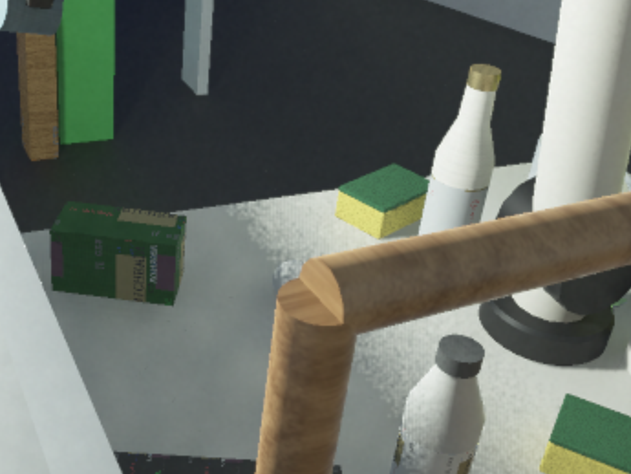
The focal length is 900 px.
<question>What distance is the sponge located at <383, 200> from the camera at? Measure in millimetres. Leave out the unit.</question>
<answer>1040</answer>
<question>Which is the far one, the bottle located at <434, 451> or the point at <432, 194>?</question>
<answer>point at <432, 194></answer>
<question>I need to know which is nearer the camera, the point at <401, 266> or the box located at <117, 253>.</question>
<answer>point at <401, 266></answer>
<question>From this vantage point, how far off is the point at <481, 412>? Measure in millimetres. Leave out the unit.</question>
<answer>608</answer>
